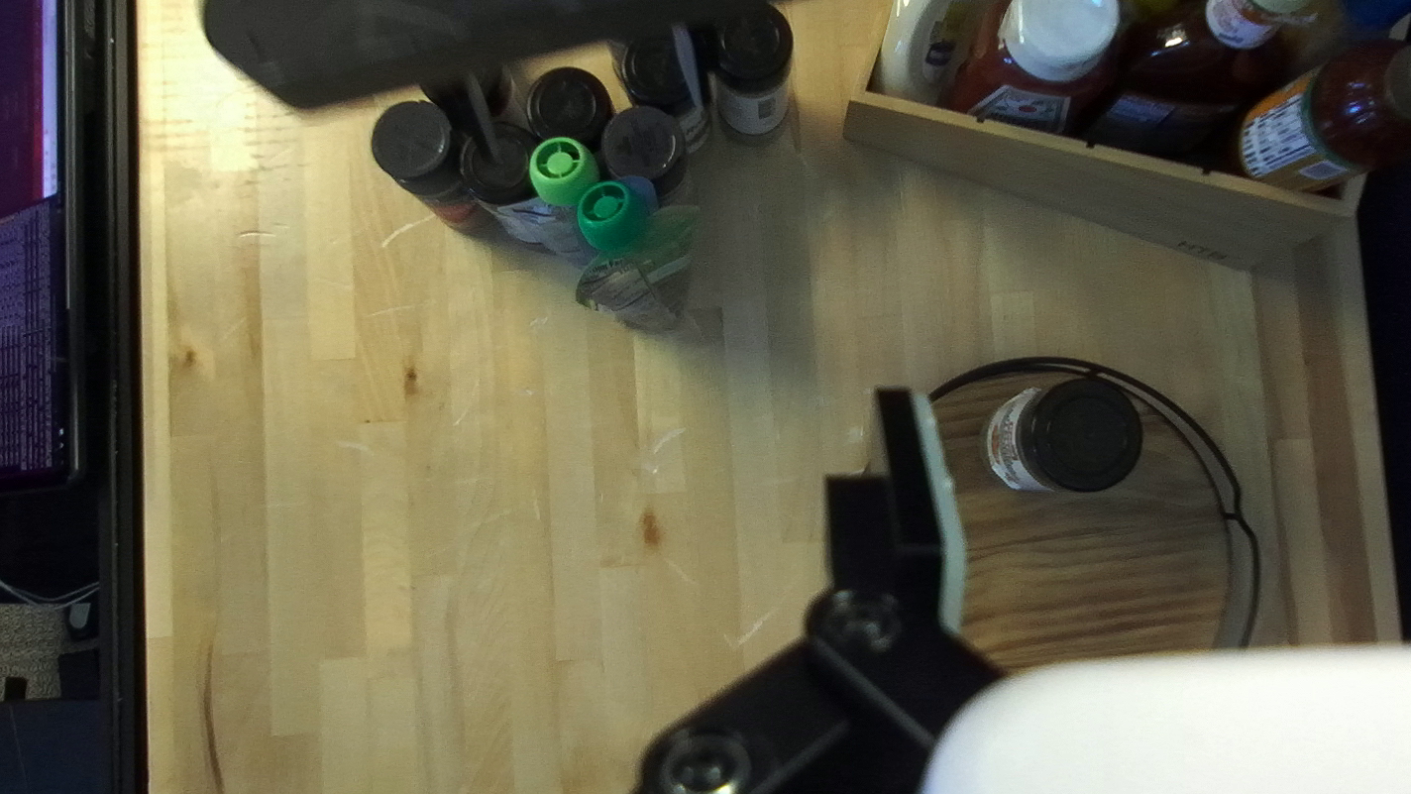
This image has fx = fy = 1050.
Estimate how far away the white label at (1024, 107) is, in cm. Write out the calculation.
True size ≈ 4.7 cm
Opposite edges: (981, 100), (1066, 115)
Size in the image = √((1066 − 981)² + (115 − 100)²) = 86 px
Distance from the camera = focal length × true size ÷ size in the image = 1050 × 4.7 ÷ 86 = 57.4 cm
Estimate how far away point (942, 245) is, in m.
0.657
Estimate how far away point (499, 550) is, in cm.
63.3
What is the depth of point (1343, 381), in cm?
65.8
